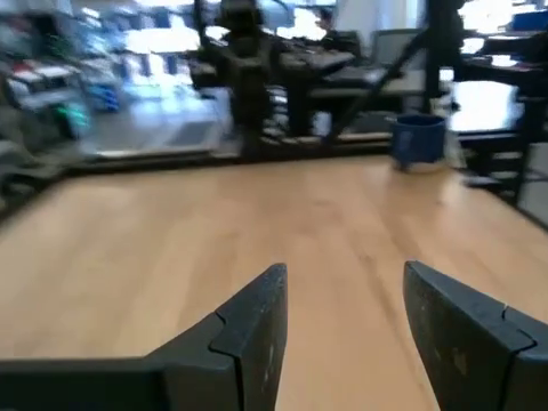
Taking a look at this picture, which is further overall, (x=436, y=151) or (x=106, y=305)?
(x=436, y=151)

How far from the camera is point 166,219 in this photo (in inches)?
21.14

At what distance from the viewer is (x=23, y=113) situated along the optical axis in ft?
12.032

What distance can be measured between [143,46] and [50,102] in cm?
110.9

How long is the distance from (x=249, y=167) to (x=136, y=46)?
4.078 meters

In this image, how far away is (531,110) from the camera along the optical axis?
0.696m

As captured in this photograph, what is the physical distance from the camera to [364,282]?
357 mm

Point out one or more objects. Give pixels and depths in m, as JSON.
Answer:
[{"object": "cup", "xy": [419, 137], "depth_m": 0.593}]

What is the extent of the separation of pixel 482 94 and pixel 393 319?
752 mm

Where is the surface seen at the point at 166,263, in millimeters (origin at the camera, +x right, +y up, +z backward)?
(-120, -65, -428)

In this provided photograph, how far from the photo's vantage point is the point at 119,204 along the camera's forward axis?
1.977 feet

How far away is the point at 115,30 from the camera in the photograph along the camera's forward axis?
407.4 centimetres

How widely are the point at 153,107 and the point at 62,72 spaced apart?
912 millimetres

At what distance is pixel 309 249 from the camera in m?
0.427

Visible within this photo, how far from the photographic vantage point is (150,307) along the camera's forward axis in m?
0.356

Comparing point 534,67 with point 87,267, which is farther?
point 534,67

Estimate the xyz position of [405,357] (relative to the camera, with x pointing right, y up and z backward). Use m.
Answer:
(0.098, -0.113, -0.264)

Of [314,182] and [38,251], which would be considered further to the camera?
[314,182]
